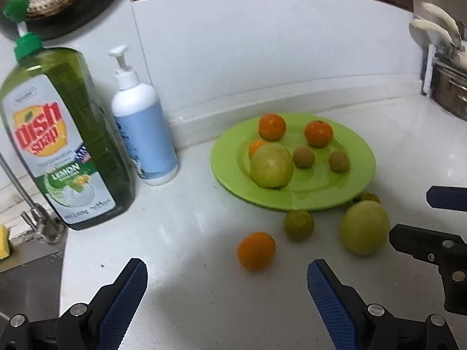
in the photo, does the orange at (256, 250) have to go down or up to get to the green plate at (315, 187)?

up

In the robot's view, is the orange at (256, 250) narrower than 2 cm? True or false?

false

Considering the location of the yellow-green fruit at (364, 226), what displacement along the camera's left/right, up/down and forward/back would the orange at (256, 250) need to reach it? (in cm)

9.2 cm right, 1.9 cm up, 1.5 cm back

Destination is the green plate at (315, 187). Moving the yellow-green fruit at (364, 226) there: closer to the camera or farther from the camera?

farther

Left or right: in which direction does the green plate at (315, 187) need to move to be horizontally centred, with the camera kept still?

left

